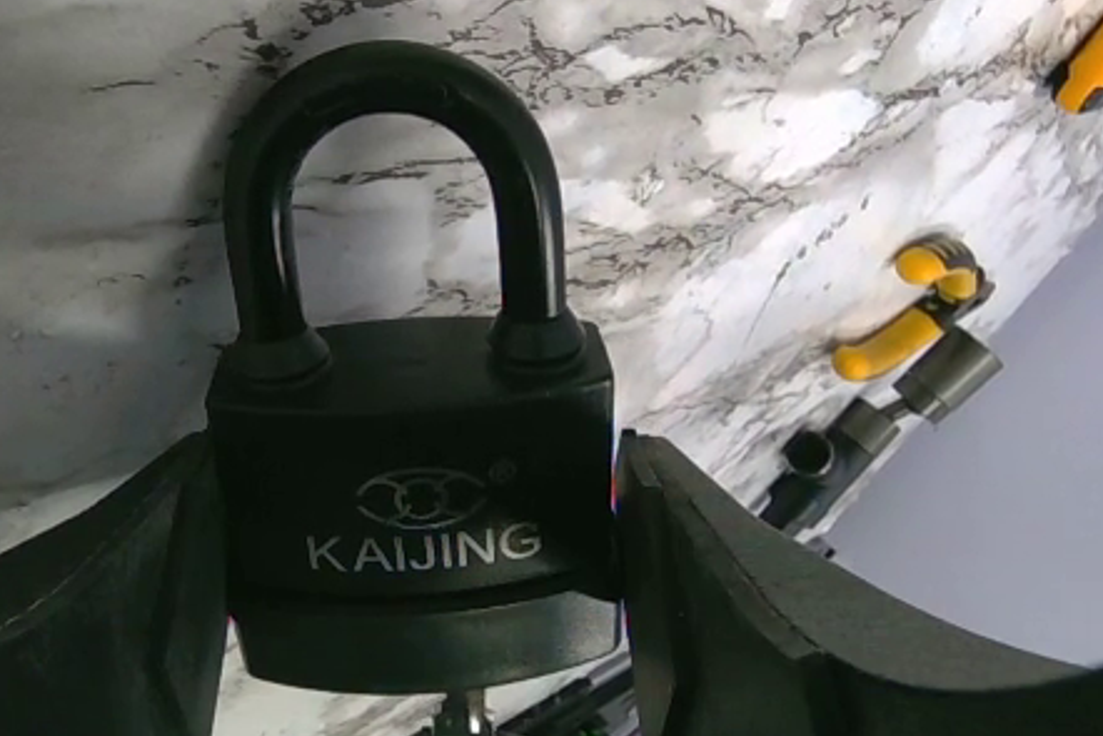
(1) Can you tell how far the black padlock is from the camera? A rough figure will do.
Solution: 5 inches.
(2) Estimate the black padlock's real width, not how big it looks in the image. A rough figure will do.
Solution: 2 inches.
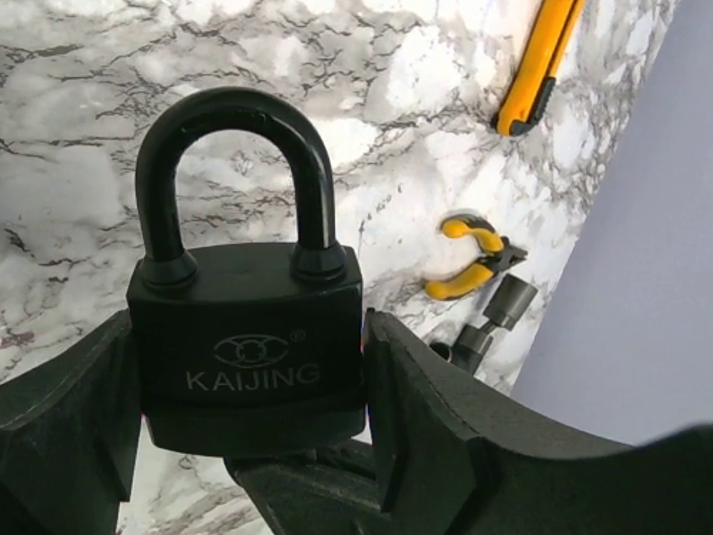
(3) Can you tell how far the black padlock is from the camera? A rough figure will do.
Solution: 5 inches.
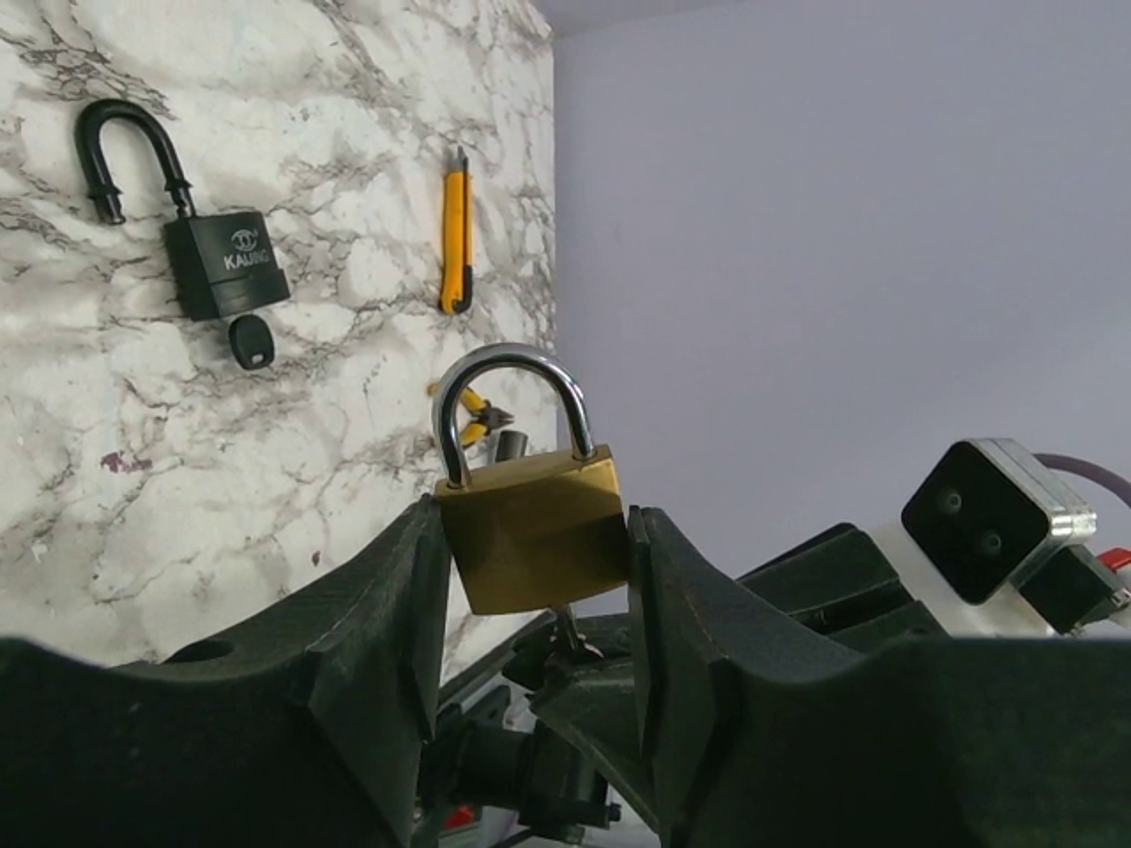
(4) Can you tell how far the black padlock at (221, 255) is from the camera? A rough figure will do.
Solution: 13 inches.
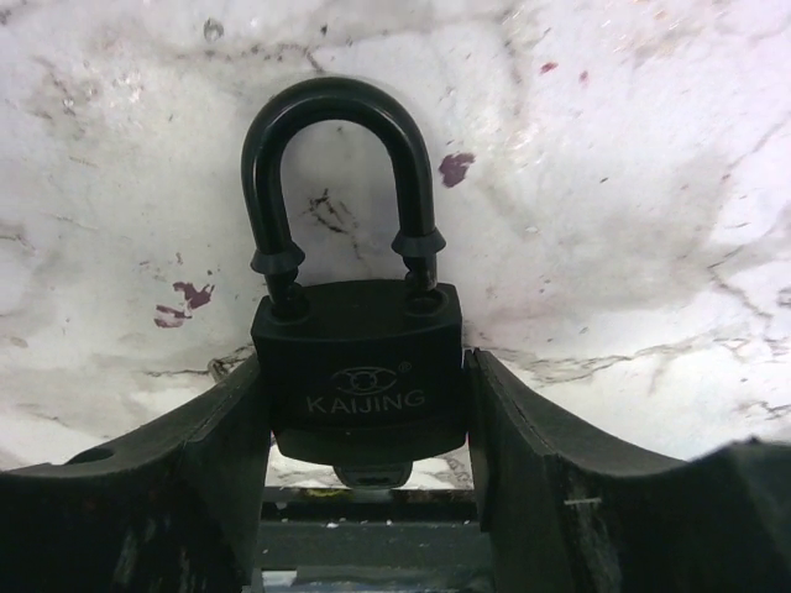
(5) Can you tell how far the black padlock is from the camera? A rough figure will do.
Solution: 5 inches.
